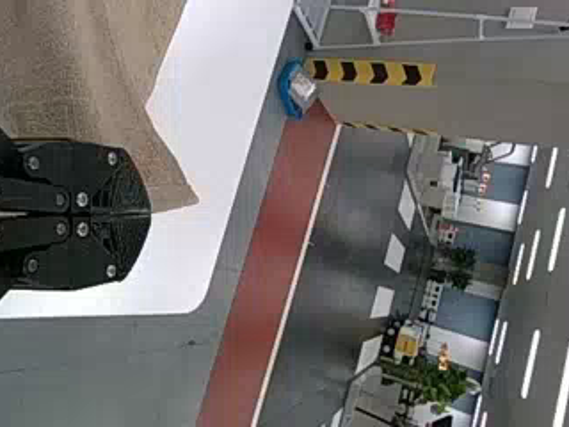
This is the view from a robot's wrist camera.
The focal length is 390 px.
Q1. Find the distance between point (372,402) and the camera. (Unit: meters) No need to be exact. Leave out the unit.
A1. 7.4

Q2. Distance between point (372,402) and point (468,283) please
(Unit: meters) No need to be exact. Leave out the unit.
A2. 8.0

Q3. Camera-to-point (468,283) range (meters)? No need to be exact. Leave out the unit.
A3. 13.6

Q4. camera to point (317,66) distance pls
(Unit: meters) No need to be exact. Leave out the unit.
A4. 2.5

